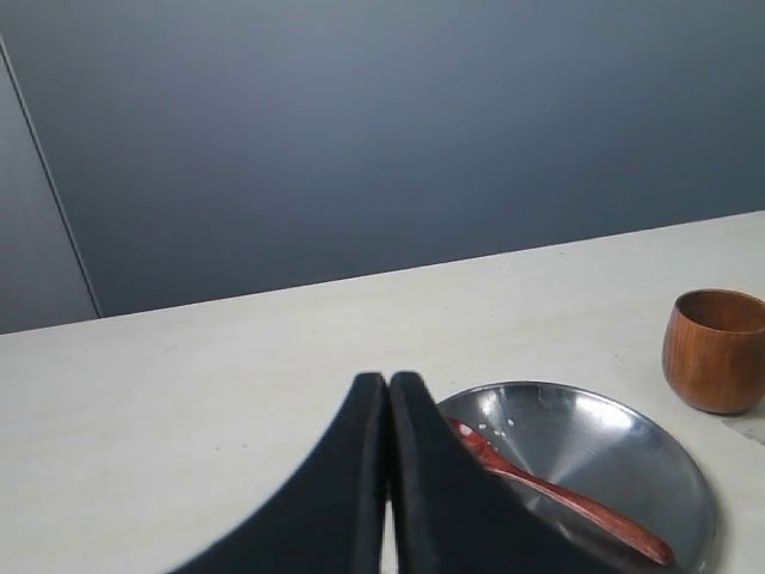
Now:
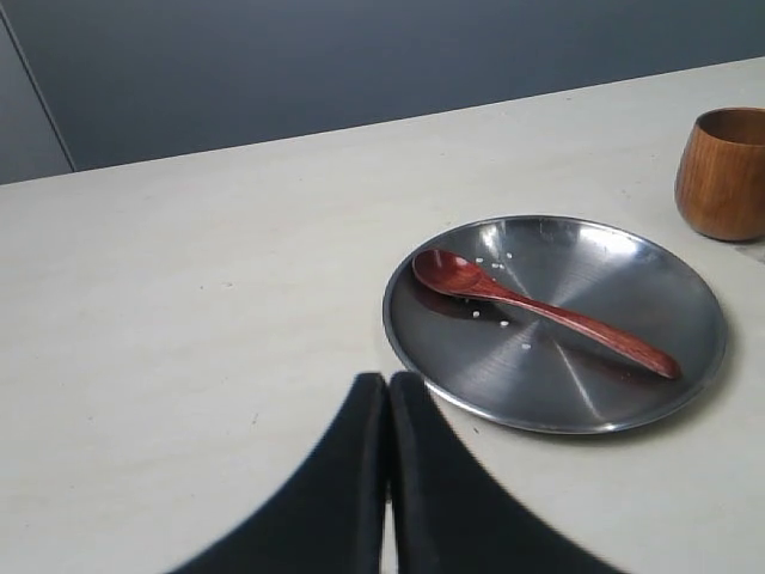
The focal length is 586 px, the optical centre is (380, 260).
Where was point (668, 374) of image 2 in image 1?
[662, 561]
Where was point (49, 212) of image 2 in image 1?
[76, 361]
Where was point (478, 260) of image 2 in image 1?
[481, 426]
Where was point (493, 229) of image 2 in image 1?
[493, 394]
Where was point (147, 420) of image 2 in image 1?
out of view
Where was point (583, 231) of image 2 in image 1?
[579, 400]
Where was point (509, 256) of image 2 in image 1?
[510, 423]
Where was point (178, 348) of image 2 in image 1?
[195, 516]
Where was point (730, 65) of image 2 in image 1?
[711, 223]
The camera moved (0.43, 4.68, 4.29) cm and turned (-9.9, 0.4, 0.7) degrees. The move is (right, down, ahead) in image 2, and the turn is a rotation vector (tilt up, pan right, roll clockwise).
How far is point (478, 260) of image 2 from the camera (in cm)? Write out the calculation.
In image 1: (481, 426)
Lens distortion: small
Corrected for the turn = (481, 426) rotated by (9.9, -0.4, -0.7) degrees = (475, 319)
Disparity in y = 319 - 260 = 59 px
Pixels from centre = 319 - 260 = 59 px
Depth = (focal length * move down - pixels from centre * move ahead) / disparity = (586 * 4.68 - 59 * 4.29) / 59 = (2742.48 - 253.11) / 59 = 2489.37 / 59 = 42.2 cm
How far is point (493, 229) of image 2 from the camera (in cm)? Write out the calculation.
In image 1: (493, 394)
Lens distortion: small
Corrected for the turn = (493, 394) rotated by (9.9, -0.4, -0.7) degrees = (487, 289)
Disparity in y = 289 - 229 = 60 px
Pixels from centre = 289 - 260 = 29 px
Depth = (focal length * move down - pixels from centre * move ahead) / disparity = (586 * 4.68 - 29 * 4.29) / 60 = (2742.48 - 124.41) / 60 = 2618.07 / 60 = 43.6 cm
